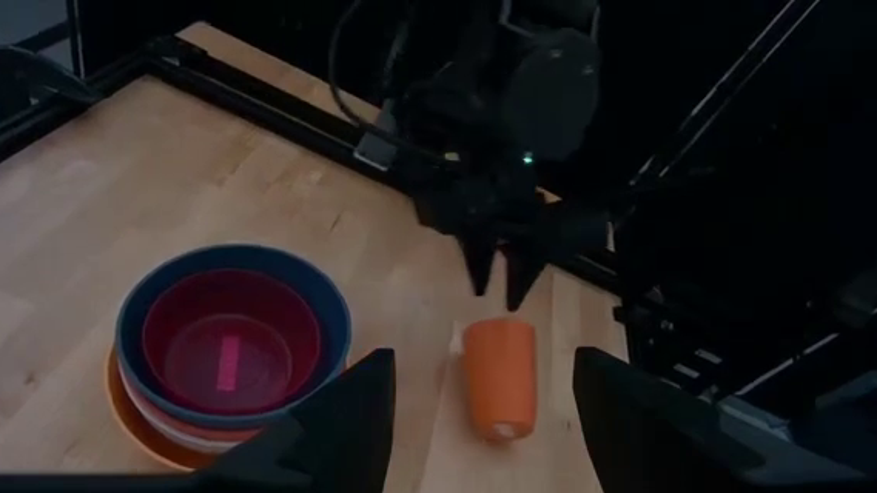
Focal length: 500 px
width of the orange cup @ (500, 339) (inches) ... 2.5
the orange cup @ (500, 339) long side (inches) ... 4.4
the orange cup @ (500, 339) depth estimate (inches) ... 18.6
